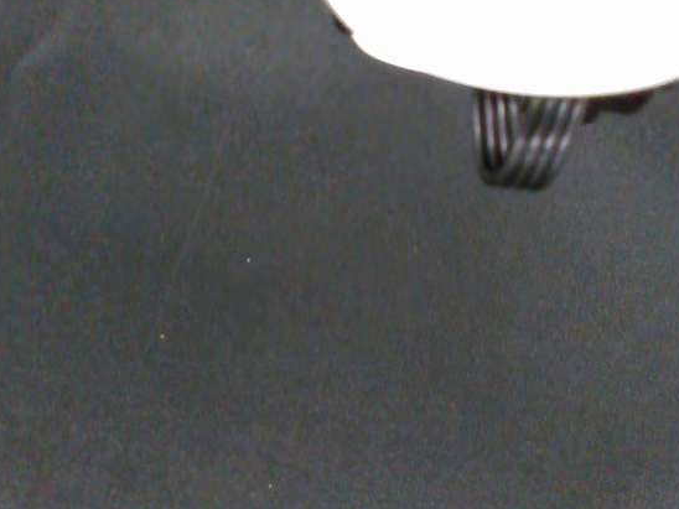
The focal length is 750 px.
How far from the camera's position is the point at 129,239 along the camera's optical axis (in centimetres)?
18.8

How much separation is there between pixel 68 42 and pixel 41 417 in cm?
9.5

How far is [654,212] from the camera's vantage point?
7.65 inches

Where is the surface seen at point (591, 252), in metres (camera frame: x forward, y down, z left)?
(0.191, -0.001, -0.064)

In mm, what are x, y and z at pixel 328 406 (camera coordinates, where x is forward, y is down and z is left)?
(181, 37, 3)

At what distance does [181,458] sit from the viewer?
6.97 inches

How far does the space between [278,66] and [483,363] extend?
0.093 m

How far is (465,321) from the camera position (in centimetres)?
18.6

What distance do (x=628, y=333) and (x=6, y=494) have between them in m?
0.152

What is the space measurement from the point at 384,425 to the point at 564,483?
1.75 inches

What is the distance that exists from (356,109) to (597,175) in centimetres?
6.5

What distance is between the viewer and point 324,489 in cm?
17.7

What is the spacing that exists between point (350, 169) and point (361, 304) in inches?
1.38

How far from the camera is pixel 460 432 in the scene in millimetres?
181

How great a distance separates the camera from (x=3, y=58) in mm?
196

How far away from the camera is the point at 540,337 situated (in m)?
0.186

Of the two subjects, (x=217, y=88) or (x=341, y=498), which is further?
(x=217, y=88)

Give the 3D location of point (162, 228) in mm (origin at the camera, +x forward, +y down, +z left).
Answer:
(189, -6, 44)

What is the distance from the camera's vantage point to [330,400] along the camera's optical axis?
18.1cm
